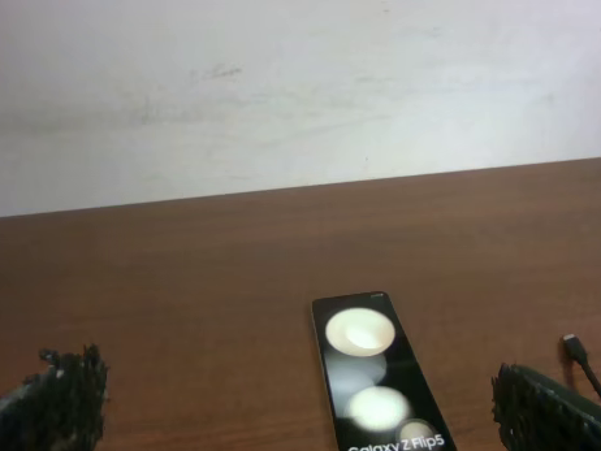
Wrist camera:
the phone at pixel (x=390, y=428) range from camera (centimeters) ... 27.2
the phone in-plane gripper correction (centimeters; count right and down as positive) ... (+5.4, +16.0)
